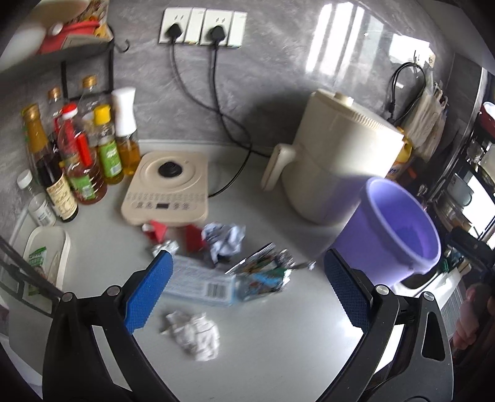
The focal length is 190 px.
Q: Which of the crumpled white tissue or the beige induction cooker could a straight wire from the camera reach using the shorter length?
A: the crumpled white tissue
Q: If a hand at the photo's centre reaches for the purple bucket at (x=364, y=247), does it go left or right?
A: right
Q: Would a gripper moving from the shiny colourful foil wrapper to the beige induction cooker need to go leftward in the frame?
A: yes
Q: For a person facing the camera, which one is on their right, the beige induction cooker or the shiny colourful foil wrapper?
A: the beige induction cooker
Q: Making a collage where they overlap and the real depth order is kept, which of the shiny colourful foil wrapper or the beige induction cooker goes in front?
A: the shiny colourful foil wrapper
